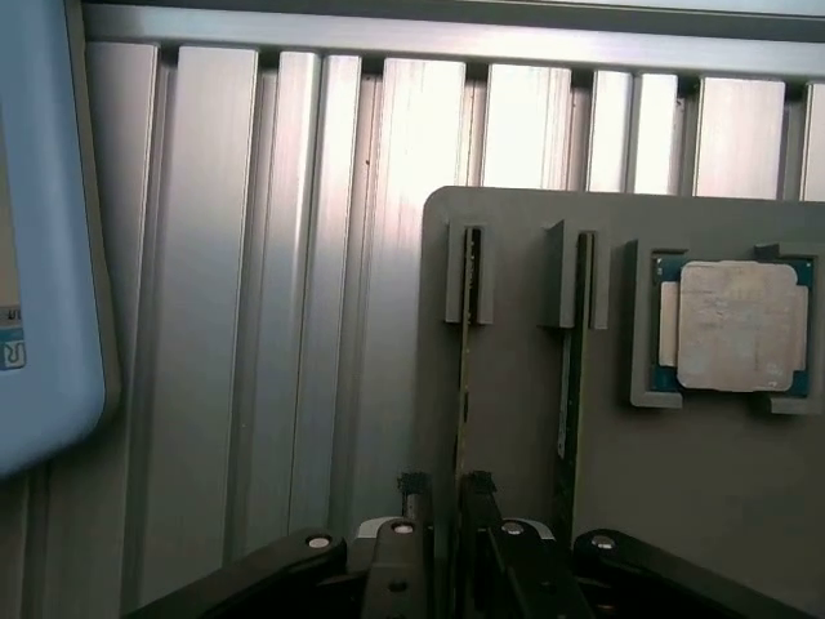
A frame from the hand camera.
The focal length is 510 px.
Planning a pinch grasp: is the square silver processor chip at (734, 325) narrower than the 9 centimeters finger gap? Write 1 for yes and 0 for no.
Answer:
1
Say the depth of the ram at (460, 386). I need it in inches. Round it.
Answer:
6 inches
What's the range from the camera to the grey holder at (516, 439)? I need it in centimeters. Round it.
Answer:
18 centimeters
